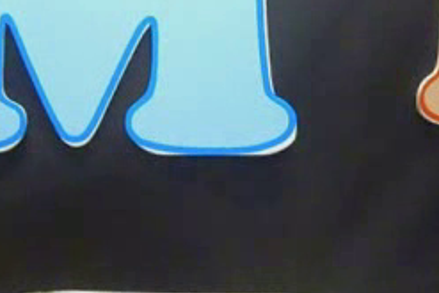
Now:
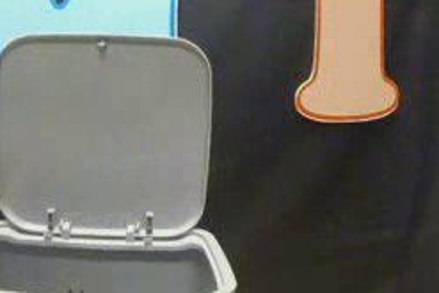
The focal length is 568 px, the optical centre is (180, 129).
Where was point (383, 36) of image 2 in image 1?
out of view
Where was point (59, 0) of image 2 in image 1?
out of view
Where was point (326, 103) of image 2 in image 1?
out of view
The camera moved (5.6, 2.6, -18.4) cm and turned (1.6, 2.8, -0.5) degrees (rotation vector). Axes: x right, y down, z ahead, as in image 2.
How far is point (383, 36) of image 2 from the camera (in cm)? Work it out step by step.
Match in image 1: out of view, so can't triangulate
Depth ≈ 71.7 cm
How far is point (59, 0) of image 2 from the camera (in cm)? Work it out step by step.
Match in image 1: out of view, so can't triangulate
Depth ≈ 67.1 cm
